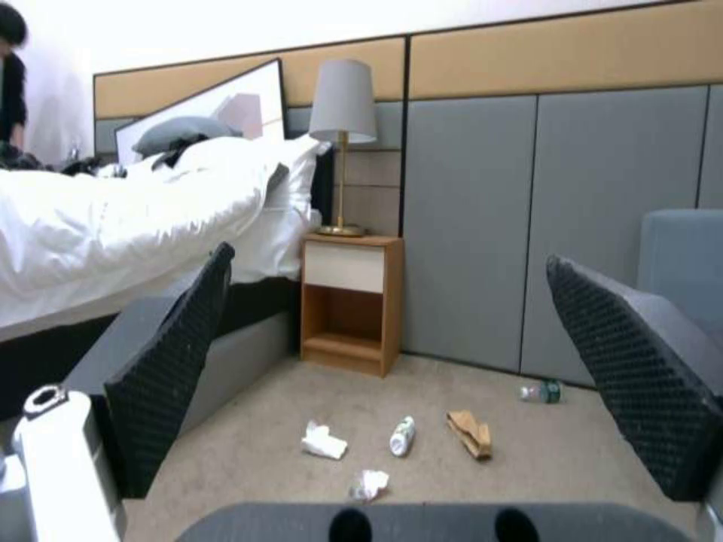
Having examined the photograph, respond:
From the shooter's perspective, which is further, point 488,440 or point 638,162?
point 638,162

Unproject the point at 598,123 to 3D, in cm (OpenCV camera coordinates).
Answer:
(87.5, -42.0, 137.0)

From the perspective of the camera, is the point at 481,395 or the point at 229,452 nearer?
the point at 229,452

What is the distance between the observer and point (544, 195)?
1456mm

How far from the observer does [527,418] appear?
123.5 centimetres

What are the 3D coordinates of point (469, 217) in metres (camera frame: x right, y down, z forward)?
(0.447, -0.177, 1.563)

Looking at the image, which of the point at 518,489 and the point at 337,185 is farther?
the point at 337,185

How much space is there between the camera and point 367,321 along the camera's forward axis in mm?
1710

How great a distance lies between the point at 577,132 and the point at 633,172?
0.733 ft

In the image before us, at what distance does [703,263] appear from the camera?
1.137m

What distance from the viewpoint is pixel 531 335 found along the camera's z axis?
152.3cm

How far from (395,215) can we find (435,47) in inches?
21.86

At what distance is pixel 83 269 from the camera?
734 millimetres

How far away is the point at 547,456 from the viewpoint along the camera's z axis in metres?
1.036

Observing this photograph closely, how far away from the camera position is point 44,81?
253.4 cm

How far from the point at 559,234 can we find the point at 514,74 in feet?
1.654

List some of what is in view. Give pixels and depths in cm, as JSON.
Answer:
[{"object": "tissue", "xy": [324, 441], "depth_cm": 103.1}]

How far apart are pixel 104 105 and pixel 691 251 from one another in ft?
9.786
